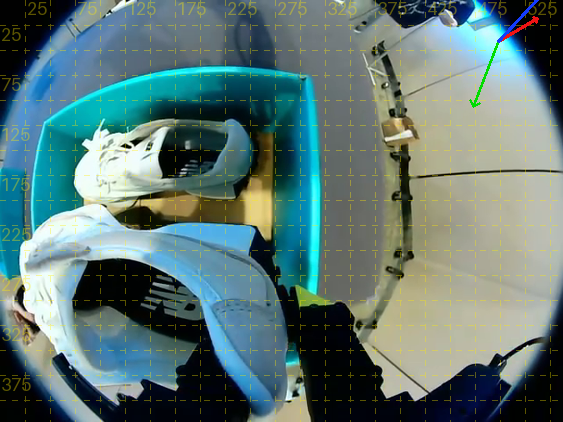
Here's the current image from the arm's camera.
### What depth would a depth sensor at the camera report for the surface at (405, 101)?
1170 millimetres.

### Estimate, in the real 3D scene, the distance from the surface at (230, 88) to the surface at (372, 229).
340 millimetres.

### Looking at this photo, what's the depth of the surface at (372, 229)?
339 millimetres.

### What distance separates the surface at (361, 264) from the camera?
336 millimetres.

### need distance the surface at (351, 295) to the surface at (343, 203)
190 millimetres.

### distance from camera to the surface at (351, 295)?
335 millimetres.

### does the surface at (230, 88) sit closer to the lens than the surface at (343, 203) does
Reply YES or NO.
YES.

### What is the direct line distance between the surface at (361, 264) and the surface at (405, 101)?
1725 millimetres.

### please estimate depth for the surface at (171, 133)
164 millimetres.

